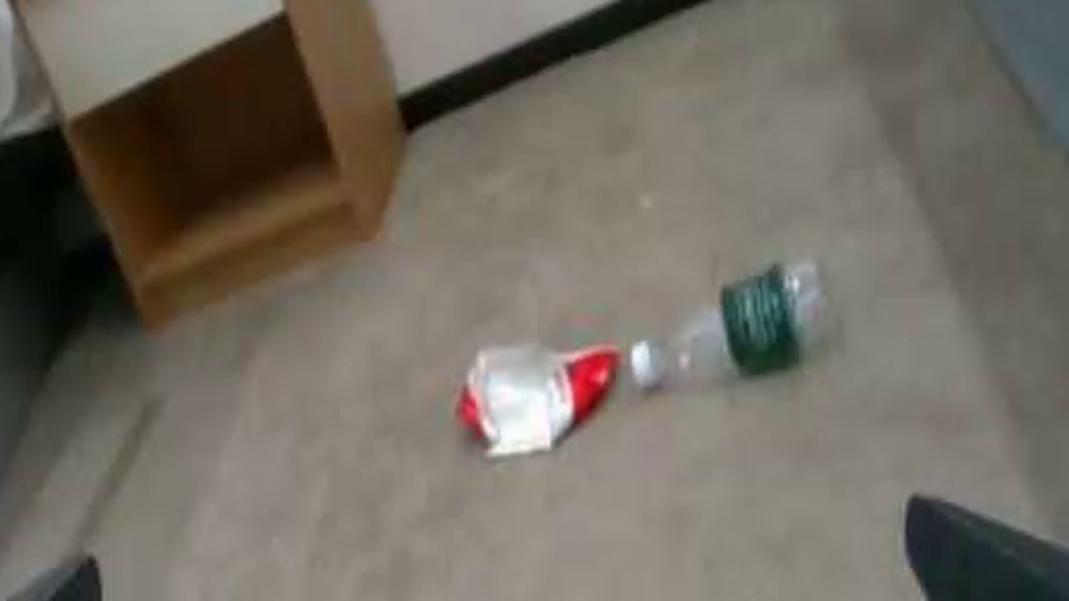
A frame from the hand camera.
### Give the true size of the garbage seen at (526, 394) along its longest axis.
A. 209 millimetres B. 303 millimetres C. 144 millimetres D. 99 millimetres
C

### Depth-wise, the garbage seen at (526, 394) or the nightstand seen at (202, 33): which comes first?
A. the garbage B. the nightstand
A

